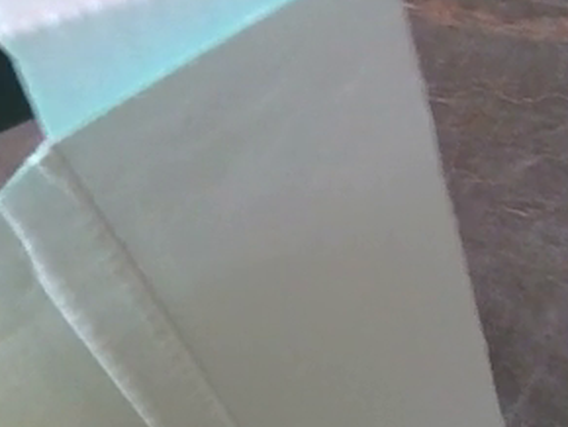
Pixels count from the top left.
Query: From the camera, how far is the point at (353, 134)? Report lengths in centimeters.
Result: Approximately 9.0 cm.
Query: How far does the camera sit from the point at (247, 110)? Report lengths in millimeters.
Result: It's roughly 84 mm from the lens.
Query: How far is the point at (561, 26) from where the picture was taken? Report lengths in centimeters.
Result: Around 28.0 cm.
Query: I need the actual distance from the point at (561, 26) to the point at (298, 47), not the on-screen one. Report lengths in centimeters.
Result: Looks like 22.6 cm.
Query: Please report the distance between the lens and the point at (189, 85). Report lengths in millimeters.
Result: Around 81 mm.
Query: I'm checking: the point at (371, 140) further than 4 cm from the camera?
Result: Yes
